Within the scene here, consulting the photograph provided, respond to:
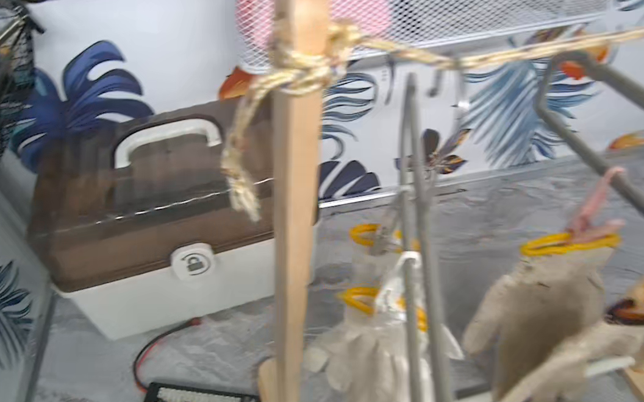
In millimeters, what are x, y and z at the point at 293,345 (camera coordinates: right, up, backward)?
(-18, -83, -243)

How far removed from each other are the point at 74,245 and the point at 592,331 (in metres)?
0.48

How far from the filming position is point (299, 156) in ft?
0.50

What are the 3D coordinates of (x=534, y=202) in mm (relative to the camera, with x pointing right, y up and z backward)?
(348, -6, -717)

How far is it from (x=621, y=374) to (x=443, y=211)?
308 millimetres

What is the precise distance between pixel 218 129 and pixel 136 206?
0.14 m

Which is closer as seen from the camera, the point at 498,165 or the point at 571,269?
the point at 571,269

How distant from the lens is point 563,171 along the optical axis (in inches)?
30.24

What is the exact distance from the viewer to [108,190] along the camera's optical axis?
43.4 cm

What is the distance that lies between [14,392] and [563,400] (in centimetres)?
70.3

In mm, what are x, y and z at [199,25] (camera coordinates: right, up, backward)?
(-153, 201, -512)

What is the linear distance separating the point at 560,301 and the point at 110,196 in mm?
473

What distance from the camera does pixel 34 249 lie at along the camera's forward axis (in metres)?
0.40

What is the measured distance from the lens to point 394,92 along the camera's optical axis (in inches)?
25.25

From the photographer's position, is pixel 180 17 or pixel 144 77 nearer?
pixel 180 17

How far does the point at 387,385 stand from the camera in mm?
377

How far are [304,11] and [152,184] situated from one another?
36.8 cm

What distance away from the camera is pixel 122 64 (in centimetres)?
51.7

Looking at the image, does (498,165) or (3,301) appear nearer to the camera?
(3,301)

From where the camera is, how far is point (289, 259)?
7.42 inches

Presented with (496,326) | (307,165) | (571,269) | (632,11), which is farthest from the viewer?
(632,11)

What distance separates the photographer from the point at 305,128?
0.15 m

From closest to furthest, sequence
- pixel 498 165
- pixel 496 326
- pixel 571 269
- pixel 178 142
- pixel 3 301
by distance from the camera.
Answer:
pixel 571 269, pixel 496 326, pixel 178 142, pixel 3 301, pixel 498 165
